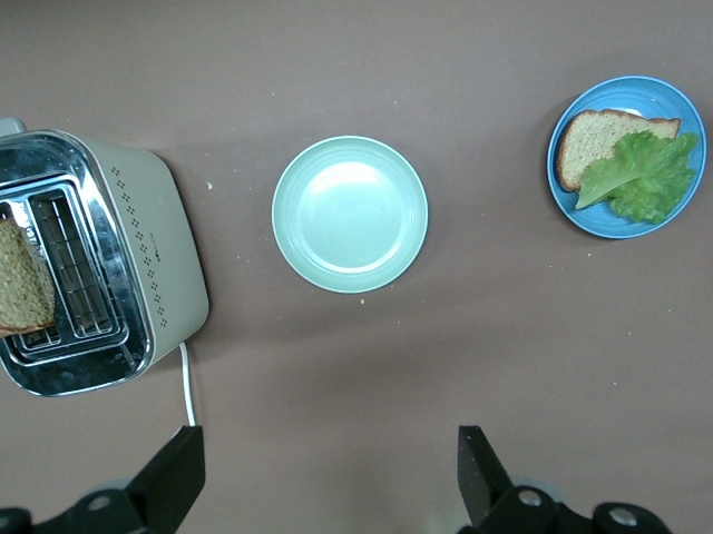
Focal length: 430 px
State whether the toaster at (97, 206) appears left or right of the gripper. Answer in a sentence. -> With respect to the fingers, the toaster is located on the left.
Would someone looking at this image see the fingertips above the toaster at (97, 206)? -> No.
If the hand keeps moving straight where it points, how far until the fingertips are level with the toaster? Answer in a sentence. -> Depth-wise, along the approach, the toaster lies in front of the fingers by 237 millimetres.
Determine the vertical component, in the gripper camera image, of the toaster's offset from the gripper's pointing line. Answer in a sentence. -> In tool coordinates, the vertical delta from the gripper's pointing axis to the toaster is 102 millimetres up.
